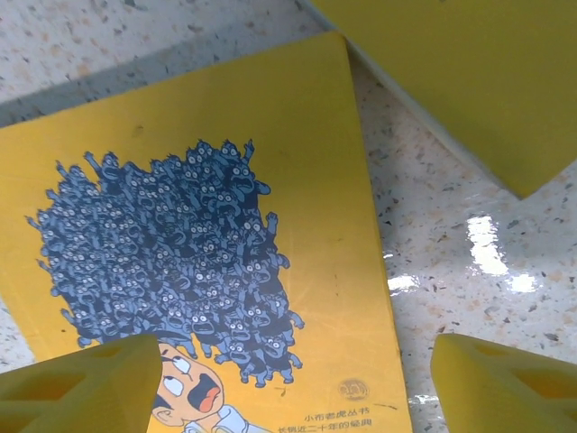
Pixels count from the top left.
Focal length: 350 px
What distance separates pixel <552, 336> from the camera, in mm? 116
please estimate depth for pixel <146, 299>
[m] 0.120
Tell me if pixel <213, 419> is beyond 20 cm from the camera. no
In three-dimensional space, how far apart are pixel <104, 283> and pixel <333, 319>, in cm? 7.9
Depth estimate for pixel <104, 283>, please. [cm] 12.2
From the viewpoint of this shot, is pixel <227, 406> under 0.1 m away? no
